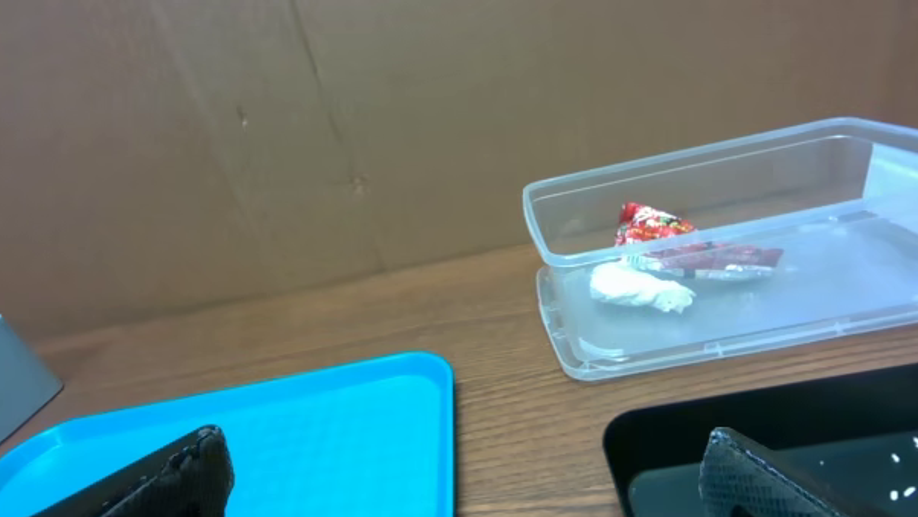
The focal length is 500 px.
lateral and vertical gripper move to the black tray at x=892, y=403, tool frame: 9.4 in right, then 4.3 in down
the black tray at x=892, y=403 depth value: 10.7 in
